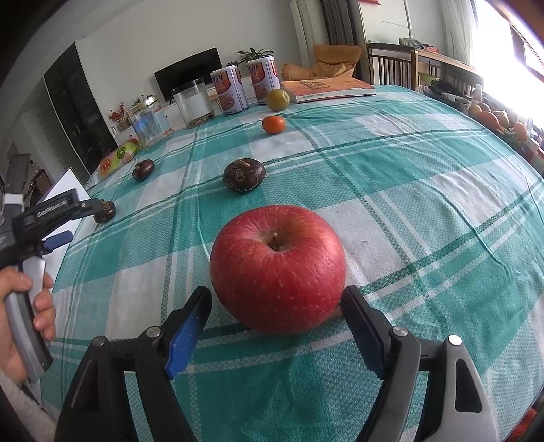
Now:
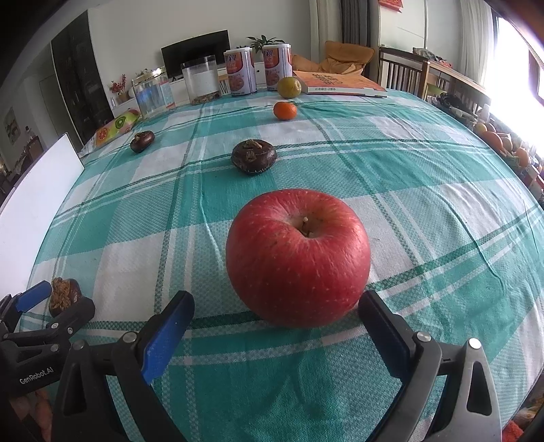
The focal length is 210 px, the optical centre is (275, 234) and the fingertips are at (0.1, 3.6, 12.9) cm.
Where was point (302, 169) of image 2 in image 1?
[290, 181]
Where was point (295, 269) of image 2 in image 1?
[260, 281]
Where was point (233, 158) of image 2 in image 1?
[224, 179]
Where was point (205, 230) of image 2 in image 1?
[203, 250]
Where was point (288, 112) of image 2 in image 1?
[276, 125]
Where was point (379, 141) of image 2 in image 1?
[367, 141]
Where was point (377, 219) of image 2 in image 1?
[365, 222]
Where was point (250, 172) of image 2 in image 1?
[241, 191]
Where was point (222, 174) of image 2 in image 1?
[216, 196]
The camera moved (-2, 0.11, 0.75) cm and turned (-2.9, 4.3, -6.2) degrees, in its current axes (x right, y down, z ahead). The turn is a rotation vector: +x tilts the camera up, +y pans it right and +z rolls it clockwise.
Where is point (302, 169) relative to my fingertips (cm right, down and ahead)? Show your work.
Same point in image 1: (290, 181)
Lens distortion: small
Without the rotation = (290, 181) rotated by (2.9, -4.3, 6.2) degrees = (281, 171)
Disparity in x = 281 - 302 = -21 px
Pixels from centre = 281 - 275 = 6 px
Depth = (focal length * move right - pixels from centre * move ahead) / disparity = (210 * (-2) - 6 * 0.75) / (-21) = (-420 - 4.5) / (-21) = -424.5 / (-21) = 20.2 cm
Right of the camera ~ 2.7 cm
Down from the camera ~ -6.5 cm
From the fingertips = (right, down, depth) - fingertips = (2.7, -6.5, 20.2) - (0.1, 3.6, 12.9) = (2.6, -10.1, 7.3) cm
Is that point where the fingertips would close? no
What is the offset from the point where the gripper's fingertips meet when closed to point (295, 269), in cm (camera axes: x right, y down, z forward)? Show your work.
Same point in image 1: (260, 281)
Lens distortion: small
Without the rotation = (260, 281) rotated by (2.9, -4.3, 6.2) degrees = (240, 268)
Disparity in x = 240 - 295 = -55 px
Pixels from centre = 240 - 275 = -35 px
Depth = (focal length * move right - pixels from centre * move ahead) / disparity = (210 * (-2) - (-35) * 0.75) / (-55) = (-420 - (-26.25)) / (-55) = -393.75 / (-55) = 7.2 cm
Right of the camera = (x - centre x) * depth / focal length = (295 - 275) * 7.2 / 210 = 0.7 cm
Down from the camera = (y - centre y) * depth / focal length = (269 - 234) * 7.2 / 210 = 1.2 cm
From the fingertips = (right, down, depth) - fingertips = (0.7, 1.2, 7.2) - (0.1, 3.6, 12.9) = (0.6, -2.4, -5.7) cm
Is that point where the fingertips would close? no
